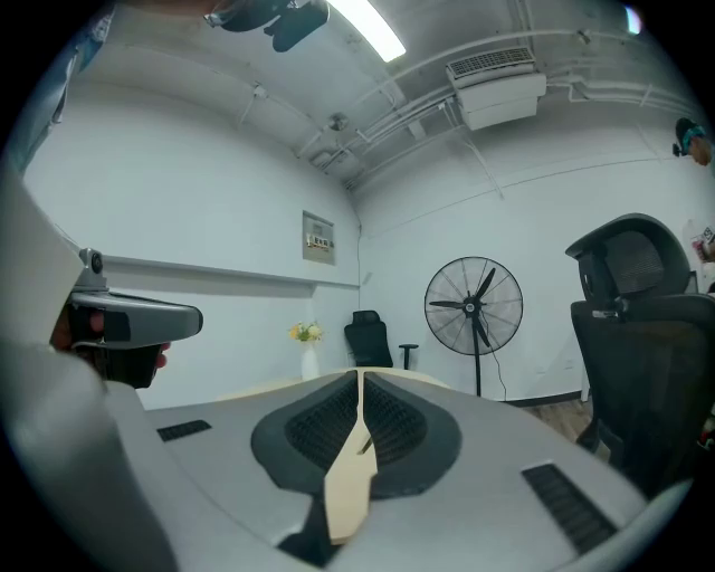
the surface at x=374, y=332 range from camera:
1.96 m
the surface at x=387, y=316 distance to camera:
2.07 m
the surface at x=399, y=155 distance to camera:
1.95 m
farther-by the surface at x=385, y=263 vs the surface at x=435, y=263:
0.38 m
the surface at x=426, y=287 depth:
1.81 m
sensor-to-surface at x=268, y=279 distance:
1.43 m
